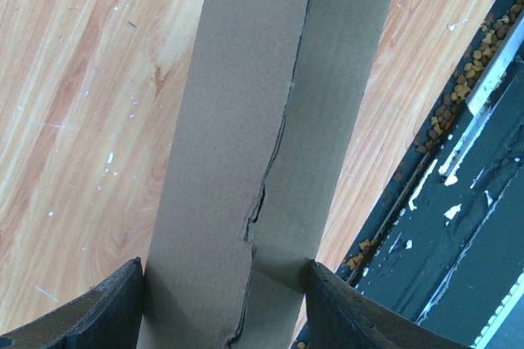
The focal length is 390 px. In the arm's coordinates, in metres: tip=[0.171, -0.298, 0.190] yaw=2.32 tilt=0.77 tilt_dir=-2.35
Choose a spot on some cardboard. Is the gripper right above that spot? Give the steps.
Cardboard: pixel (272, 95)
Going straight down, the gripper lands at: (226, 267)
Offset right in the image ≈ 0.013 m
Offset up in the image ≈ 0.059 m
Image right, in the arm's axes = (cos(yaw), sin(yaw)) = (cos(2.32), sin(2.32)) = (-0.681, 0.732)
Image up, in the arm's axes = (-sin(yaw), cos(yaw)) = (-0.732, -0.681)
Move = offset right × image right + offset up × image up = 0.013 × (-0.681, 0.732) + 0.059 × (-0.732, -0.681) = (-0.052, -0.031) m
Target = tip + move = (0.171, -0.298) + (-0.052, -0.031) = (0.119, -0.329) m
Distance to move = √((-0.052)² + (-0.031)²) = 0.061 m
Lined up (within 0.02 m)? 0.061 ≥ 0.02, so no
